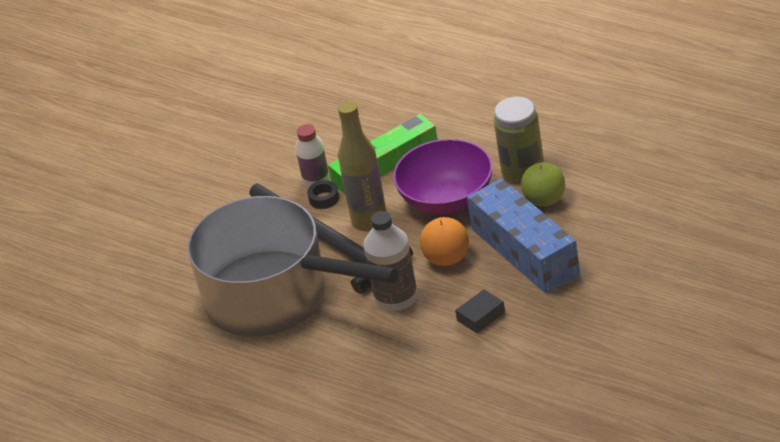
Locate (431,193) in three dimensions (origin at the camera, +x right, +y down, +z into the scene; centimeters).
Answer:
(6.7, -4.4, 412.4)

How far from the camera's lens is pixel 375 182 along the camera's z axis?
4.031 metres

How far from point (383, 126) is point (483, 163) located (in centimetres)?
24.1

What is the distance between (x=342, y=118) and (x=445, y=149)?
0.834ft

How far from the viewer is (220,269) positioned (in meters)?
4.053

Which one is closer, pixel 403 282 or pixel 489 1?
pixel 403 282

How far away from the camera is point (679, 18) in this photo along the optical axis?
4387mm

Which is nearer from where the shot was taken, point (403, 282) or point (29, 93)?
point (403, 282)

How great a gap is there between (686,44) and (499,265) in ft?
1.993

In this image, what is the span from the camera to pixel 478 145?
411.4 cm

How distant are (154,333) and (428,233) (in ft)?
1.484

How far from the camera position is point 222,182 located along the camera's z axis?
4.228 meters

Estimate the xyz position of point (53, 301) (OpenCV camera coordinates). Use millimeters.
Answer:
(-533, 128, 4063)

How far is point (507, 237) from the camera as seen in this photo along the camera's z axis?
3.938 metres

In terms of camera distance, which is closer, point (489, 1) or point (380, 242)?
point (380, 242)

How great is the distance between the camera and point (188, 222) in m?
4.163

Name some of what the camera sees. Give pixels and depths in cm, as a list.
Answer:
- box (480, 311): 386.8 cm
- bottle (390, 255): 385.9 cm

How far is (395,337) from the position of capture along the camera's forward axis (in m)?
3.887
